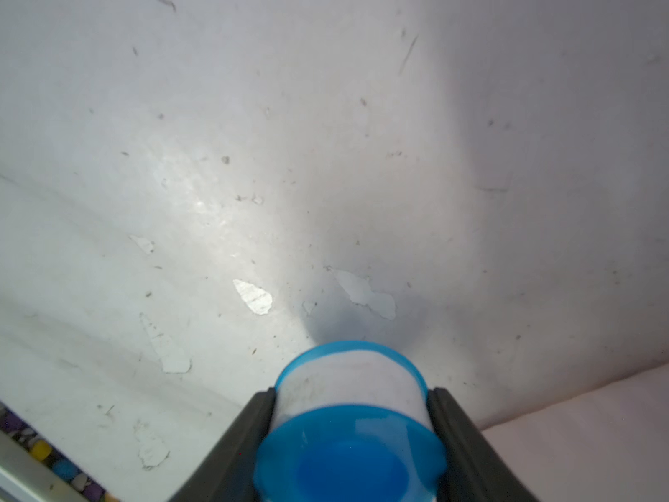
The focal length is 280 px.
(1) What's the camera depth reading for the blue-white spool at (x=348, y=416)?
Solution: Roughly 6.9cm.
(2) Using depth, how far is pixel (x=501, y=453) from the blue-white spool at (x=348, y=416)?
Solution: Roughly 10.5cm.
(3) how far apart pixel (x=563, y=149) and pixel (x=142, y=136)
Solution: Roughly 15.5cm.
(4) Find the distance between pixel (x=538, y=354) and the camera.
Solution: Roughly 13.5cm.
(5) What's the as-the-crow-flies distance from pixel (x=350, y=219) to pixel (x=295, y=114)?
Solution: Roughly 4.0cm.
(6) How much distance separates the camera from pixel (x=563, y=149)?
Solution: Roughly 10.4cm.
